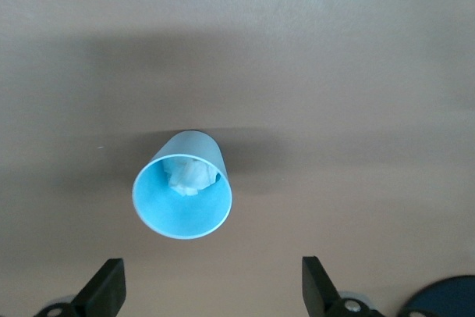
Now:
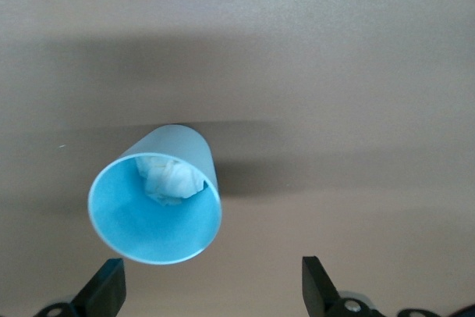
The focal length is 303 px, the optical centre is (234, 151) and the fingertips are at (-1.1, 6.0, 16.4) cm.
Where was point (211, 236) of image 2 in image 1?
[222, 219]
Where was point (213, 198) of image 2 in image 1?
[224, 189]
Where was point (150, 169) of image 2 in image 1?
[173, 167]
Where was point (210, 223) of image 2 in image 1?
[221, 209]
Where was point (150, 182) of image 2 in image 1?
[173, 177]
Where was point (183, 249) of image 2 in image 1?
[199, 228]
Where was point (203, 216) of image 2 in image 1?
[216, 203]
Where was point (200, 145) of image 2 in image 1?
[212, 147]
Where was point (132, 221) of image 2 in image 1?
[159, 207]
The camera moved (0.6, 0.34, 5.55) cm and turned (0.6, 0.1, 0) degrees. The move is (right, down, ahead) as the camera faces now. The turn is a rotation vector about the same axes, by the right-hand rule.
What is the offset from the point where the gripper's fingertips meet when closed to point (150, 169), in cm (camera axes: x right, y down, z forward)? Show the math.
In image 1: (173, 167)
Lens distortion: small
With the camera's turn undone = (173, 167) rotated by (-0.6, -0.1, 0) degrees = (172, 170)
Parallax in x = 172 - 150 = 22 px
Pixels from centre = 172 - 234 = -62 px
Depth = (focal length * move right - pixels from centre * move ahead) / parallax = (303 * 0.6 - (-62) * 5.55) / 22 = (181.8 - (-344.1)) / 22 = 525.9 / 22 = 23.9 cm
Right of the camera = (x - centre x) * depth / focal length = (150 - 234) * 23.9 / 303 = -6.6 cm
Down from the camera = (y - centre y) * depth / focal length = (169 - 151) * 23.9 / 303 = 1.4 cm
From the fingertips = (right, down, depth) - fingertips = (-6.6, 1.4, 23.9) - (-1.1, 6.0, 16.4) = (-5.5, -4.6, 7.5) cm
Would closing now pinch that exact spot? no
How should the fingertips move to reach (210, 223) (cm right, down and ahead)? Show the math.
In image 1: (221, 209)
Lens distortion: small, but the point shifts too little to triangulate reliably
Depth ≈ 18.6 cm
Right of the camera = (x - centre x) * depth / focal length = (210 - 234) * 18.6 / 303 = -1.5 cm
Down from the camera = (y - centre y) * depth / focal length = (223 - 151) * 18.6 / 303 = 4.4 cm
From the fingertips = (right, down, depth) - fingertips = (-1.5, 4.4, 18.6) - (-1.1, 6.0, 16.4) = (-0.4, -1.6, 2.2) cm
Would closing now pinch that exact spot? no
